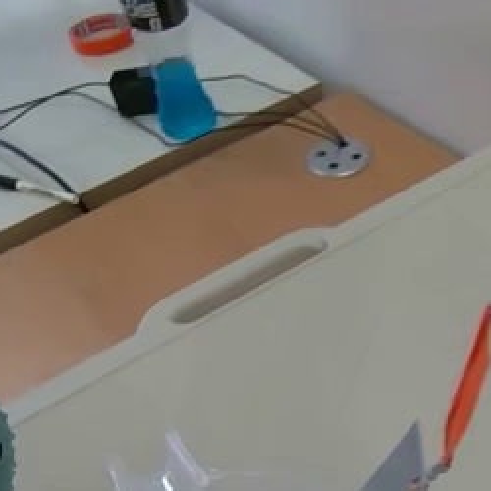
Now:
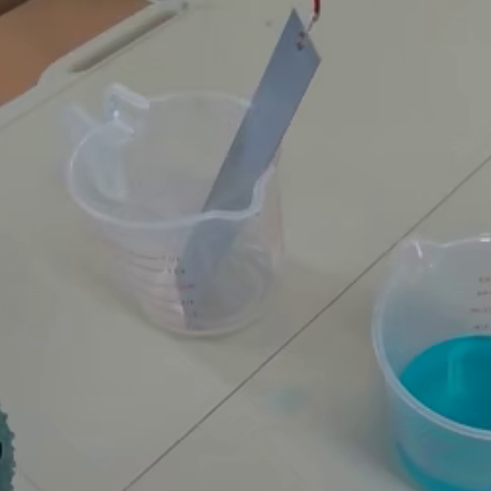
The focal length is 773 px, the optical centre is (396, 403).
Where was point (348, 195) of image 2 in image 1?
out of view
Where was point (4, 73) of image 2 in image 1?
[155, 238]
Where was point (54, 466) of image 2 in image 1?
out of view
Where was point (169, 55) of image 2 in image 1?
[292, 314]
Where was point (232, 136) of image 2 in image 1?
out of view
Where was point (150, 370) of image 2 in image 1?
out of view
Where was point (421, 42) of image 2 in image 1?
out of view
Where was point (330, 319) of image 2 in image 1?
out of view
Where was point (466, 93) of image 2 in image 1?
out of view
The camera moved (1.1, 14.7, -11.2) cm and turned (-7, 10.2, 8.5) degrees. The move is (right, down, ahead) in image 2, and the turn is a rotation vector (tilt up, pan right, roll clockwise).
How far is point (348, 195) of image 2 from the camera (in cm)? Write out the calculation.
Match in image 1: out of view, so can't triangulate
Depth: about 44.0 cm
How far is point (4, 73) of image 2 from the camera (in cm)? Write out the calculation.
Match in image 1: (155, 238)
Lens distortion: too large to triangulate
Depth: about 85.0 cm
